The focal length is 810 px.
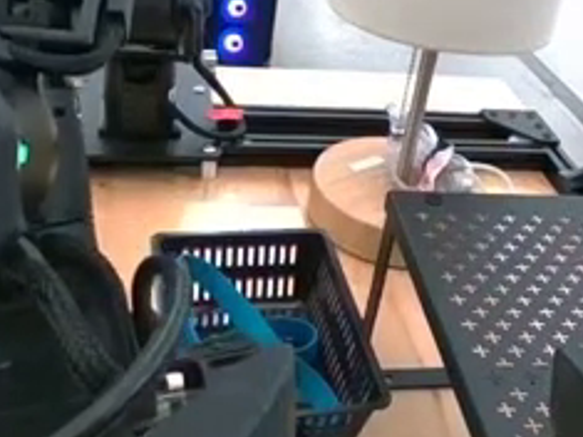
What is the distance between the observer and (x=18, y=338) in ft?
0.82

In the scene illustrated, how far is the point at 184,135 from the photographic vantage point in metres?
0.68

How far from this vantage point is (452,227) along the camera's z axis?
0.40 meters

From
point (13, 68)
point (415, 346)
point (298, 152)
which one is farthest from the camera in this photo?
point (298, 152)

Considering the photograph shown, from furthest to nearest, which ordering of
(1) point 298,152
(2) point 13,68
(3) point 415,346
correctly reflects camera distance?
1. (1) point 298,152
2. (3) point 415,346
3. (2) point 13,68

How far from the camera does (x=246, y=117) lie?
713 mm

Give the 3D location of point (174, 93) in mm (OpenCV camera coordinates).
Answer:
(-93, -101, 670)

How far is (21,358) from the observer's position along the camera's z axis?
0.817ft

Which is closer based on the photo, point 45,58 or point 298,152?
point 45,58

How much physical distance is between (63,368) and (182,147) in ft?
1.40

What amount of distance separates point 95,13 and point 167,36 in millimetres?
363

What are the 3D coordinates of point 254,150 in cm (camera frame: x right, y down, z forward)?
(-2.9, -5.6, 67.8)

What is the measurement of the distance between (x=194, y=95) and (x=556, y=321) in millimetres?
433

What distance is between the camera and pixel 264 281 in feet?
1.75

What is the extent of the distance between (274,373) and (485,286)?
0.924 ft

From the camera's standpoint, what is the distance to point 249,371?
9.6 centimetres

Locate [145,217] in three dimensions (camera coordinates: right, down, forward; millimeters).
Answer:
(-107, -1, 609)

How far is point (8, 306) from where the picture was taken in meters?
0.25

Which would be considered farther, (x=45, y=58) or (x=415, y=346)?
(x=415, y=346)

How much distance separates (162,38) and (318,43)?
7.701 feet

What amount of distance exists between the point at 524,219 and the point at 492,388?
0.435ft

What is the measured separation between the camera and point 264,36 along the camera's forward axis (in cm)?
243.4
